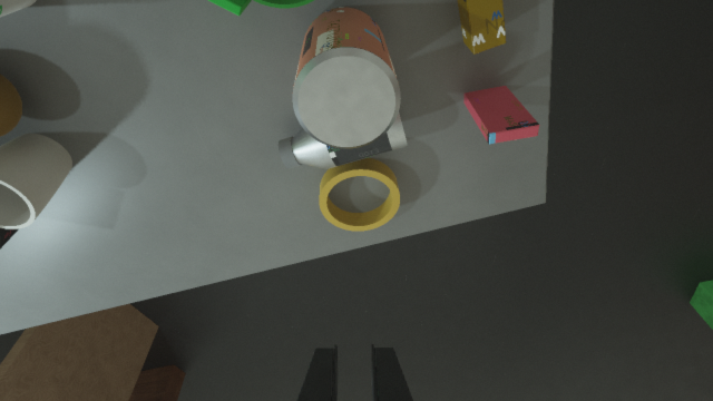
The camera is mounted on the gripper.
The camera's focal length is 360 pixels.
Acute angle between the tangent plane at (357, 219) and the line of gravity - 1°
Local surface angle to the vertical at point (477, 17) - 90°
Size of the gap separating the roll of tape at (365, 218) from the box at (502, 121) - 106mm
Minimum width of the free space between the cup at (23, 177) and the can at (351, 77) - 267mm
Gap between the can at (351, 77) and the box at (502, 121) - 88mm
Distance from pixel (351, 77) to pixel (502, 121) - 149mm
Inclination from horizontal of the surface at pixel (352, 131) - 0°
